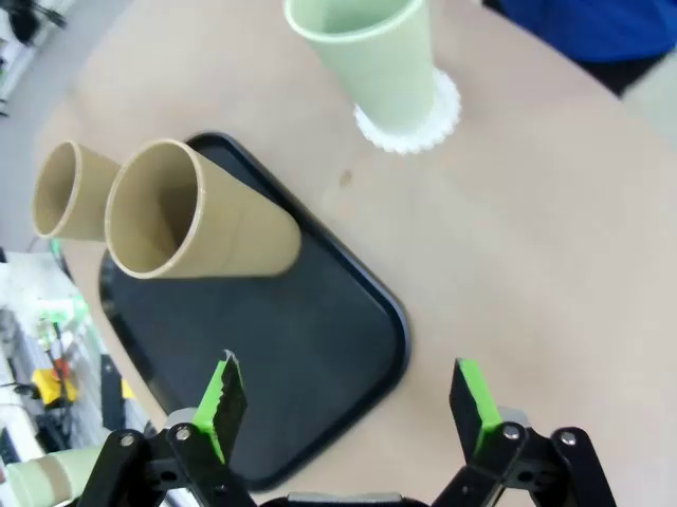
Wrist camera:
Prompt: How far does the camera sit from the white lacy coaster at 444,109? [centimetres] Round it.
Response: I'd estimate 32 centimetres.

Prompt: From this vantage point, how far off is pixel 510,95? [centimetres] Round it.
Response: Somewhere near 30 centimetres.

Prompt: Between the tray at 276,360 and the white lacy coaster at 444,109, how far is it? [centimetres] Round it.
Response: About 27 centimetres.

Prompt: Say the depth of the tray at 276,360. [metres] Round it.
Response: The depth is 0.34 metres.

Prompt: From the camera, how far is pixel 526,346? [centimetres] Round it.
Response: Close to 28 centimetres.

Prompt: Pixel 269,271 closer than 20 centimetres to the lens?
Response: No

